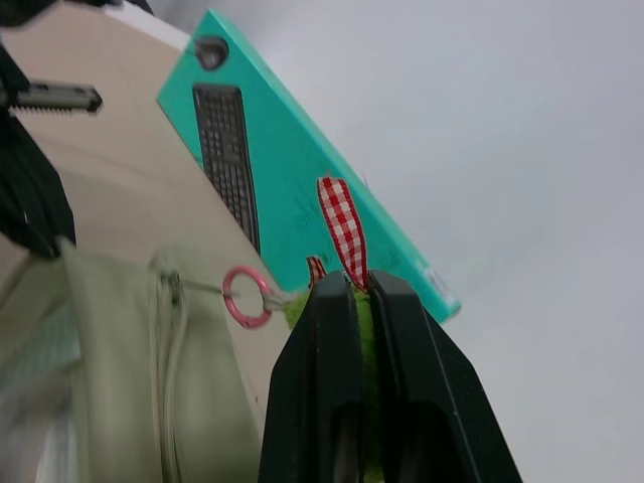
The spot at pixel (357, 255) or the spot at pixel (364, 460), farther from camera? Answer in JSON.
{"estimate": "spot at pixel (357, 255)"}
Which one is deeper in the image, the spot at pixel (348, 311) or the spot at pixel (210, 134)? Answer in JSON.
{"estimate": "spot at pixel (210, 134)"}
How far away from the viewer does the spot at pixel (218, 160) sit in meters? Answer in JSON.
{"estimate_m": 0.508}
